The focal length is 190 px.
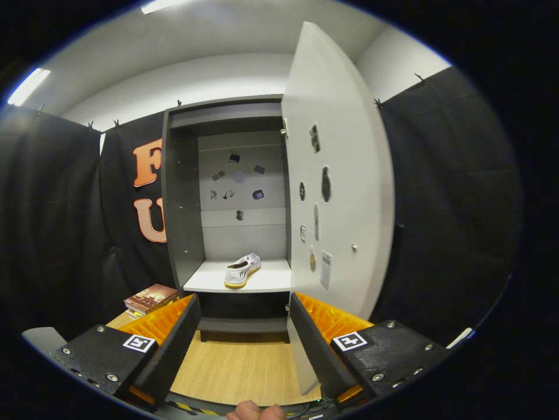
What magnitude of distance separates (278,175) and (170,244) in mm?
497

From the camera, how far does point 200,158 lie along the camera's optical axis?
72.5cm

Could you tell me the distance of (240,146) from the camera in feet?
2.436

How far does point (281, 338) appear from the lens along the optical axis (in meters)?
0.556

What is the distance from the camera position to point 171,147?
462mm

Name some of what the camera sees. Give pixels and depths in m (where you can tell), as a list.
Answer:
- wooden floor (236, 367)
- grey shoe cabinet (181, 192): 0.535 m
- white shoe (242, 270): 0.512 m
- pale shelf (271, 283): 0.512 m

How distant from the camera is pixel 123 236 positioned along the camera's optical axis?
858mm

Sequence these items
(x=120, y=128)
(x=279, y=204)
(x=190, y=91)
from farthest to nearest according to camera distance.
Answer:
(x=190, y=91) > (x=120, y=128) > (x=279, y=204)

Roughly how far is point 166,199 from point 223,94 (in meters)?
1.084

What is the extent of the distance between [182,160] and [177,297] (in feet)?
2.258

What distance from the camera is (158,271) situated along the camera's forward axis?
89.9 cm

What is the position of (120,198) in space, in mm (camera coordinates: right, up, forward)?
(-953, 98, 860)

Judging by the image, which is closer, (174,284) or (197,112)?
(197,112)

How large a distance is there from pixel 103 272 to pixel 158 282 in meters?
0.384

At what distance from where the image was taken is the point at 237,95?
106.2 cm

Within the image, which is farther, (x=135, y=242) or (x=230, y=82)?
(x=230, y=82)

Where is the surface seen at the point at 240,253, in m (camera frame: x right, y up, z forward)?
(-0.156, -0.202, 0.742)

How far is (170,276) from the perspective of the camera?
0.905 metres
